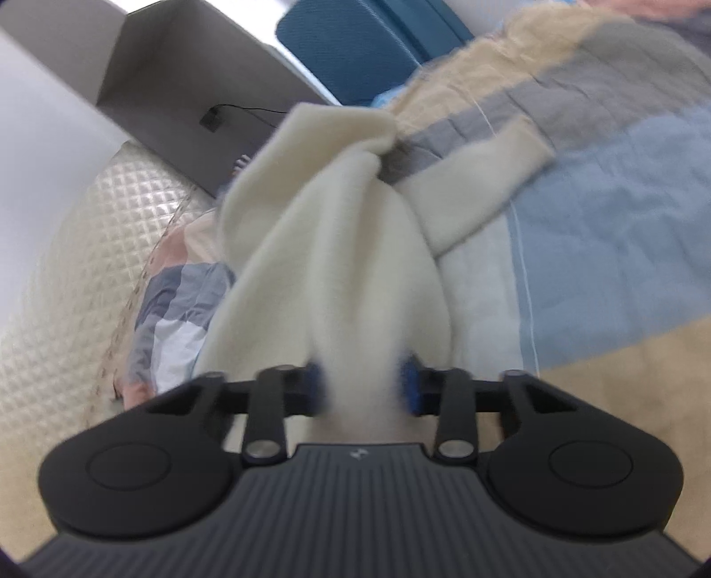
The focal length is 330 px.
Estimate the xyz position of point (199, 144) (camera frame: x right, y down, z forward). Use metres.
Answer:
(-0.707, -0.580, 1.234)

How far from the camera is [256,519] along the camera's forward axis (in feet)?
0.125

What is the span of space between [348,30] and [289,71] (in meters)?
0.304

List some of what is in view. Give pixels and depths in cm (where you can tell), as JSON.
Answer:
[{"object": "quilted headboard", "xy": [67, 267]}, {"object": "grey desk", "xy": [187, 98], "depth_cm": 121.9}, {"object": "bedspread", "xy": [622, 231], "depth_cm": 14.8}, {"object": "blue chair", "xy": [356, 45], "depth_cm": 102.3}]

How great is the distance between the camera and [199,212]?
1116mm

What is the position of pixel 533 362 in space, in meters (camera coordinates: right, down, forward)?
(0.093, 0.046, 0.157)

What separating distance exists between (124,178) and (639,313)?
4.397 feet

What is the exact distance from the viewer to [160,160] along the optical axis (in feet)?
3.482

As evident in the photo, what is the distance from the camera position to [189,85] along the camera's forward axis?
3.865ft

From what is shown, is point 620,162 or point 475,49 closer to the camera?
point 620,162

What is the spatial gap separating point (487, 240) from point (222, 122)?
1502 mm

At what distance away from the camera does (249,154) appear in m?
1.415

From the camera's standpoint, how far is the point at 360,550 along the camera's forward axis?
0.111ft

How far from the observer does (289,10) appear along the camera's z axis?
93.6 centimetres

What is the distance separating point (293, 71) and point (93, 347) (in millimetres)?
1241

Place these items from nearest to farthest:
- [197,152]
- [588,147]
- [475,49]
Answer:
[588,147] < [475,49] < [197,152]

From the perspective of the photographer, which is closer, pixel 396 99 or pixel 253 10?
pixel 396 99

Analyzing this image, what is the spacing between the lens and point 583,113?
207 mm
